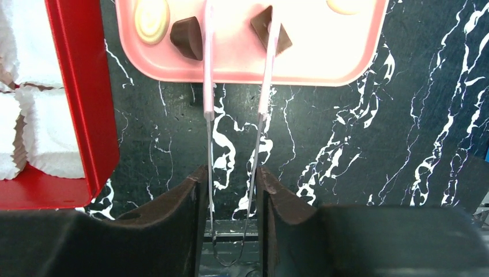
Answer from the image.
Moving sideways at a steady speed, the pink tray at (326, 59) would exit the picture quickest by heading which way, right or left? Answer: right
If this photo were printed on thin paper, held up to a light and viewed from the back, on which side would the red box at (38, 190) be: right or left? Answer: right
Compared with panning right, does panning the camera left carry less or more chance of the red box at (38, 190) blocking the middle of the view? Answer: more
